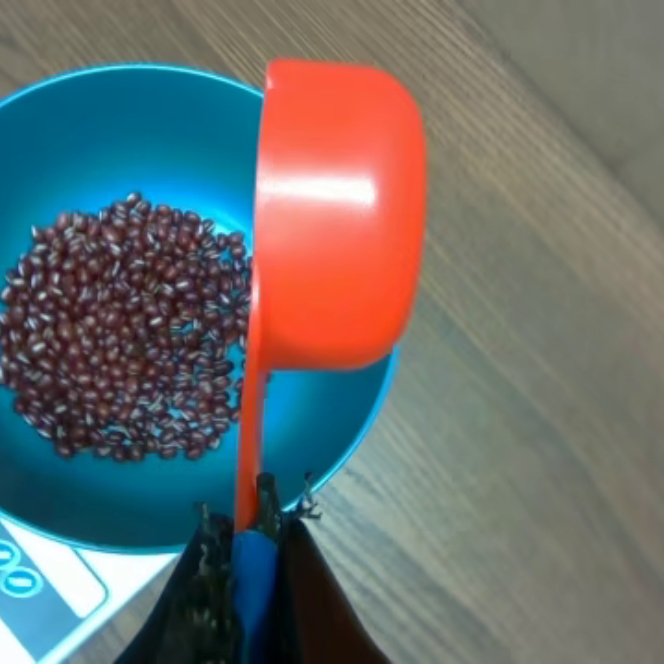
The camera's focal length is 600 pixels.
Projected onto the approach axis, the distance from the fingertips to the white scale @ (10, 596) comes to four inches.
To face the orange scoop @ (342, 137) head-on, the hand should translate zero inches right and two inches up.
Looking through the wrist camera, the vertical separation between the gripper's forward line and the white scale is five inches down.
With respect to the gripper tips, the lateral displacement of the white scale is four inches left.
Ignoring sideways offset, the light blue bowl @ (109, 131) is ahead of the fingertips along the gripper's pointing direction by seven inches.
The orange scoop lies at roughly four inches from the camera.
